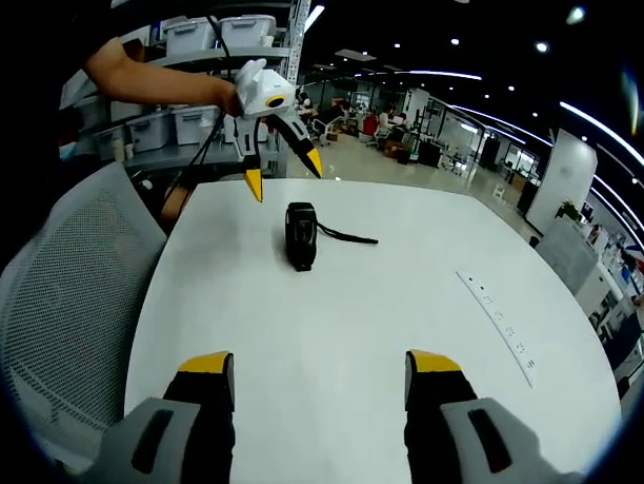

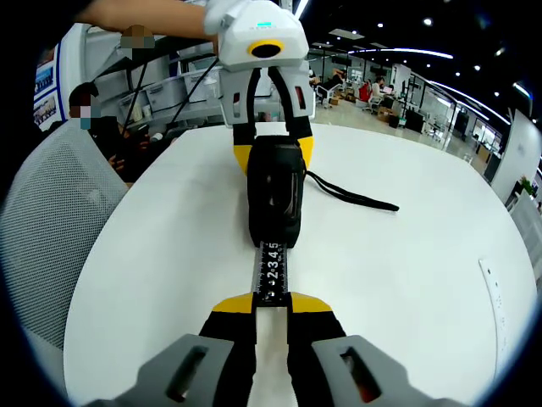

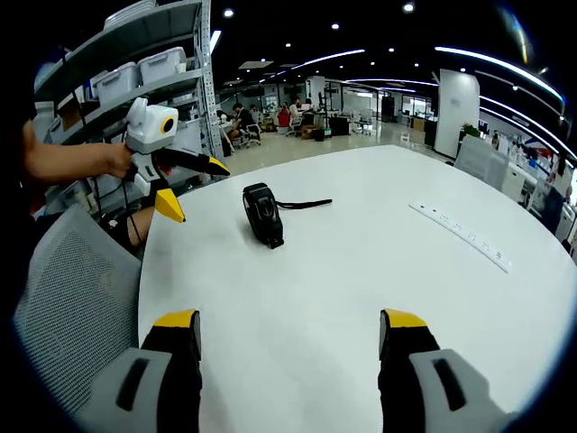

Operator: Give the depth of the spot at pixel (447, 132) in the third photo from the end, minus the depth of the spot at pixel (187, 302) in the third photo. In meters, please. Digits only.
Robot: 4.619
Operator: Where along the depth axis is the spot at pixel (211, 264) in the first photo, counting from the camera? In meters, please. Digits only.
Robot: 0.332
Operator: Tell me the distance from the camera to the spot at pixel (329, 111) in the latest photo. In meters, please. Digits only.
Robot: 4.755
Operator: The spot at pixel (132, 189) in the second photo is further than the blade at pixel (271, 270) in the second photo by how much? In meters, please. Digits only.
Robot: 0.107
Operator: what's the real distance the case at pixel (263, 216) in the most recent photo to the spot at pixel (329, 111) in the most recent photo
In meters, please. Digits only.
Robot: 5.602
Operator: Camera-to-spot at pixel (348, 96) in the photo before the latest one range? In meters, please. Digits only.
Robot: 4.205
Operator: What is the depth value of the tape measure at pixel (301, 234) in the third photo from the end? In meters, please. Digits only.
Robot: 0.337
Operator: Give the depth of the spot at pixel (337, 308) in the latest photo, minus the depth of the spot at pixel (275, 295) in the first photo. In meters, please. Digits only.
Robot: -0.097
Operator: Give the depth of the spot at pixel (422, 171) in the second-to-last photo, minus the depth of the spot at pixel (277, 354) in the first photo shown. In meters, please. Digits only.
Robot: 0.058
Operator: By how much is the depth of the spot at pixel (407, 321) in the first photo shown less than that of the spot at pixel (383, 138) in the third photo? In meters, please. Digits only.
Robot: 3.879
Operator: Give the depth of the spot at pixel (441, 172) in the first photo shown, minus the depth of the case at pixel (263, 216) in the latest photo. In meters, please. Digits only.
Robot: 4.047
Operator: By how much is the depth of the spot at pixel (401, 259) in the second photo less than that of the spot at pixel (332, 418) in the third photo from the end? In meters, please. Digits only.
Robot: 0.028
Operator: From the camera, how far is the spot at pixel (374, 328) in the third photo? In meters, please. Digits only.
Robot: 0.180
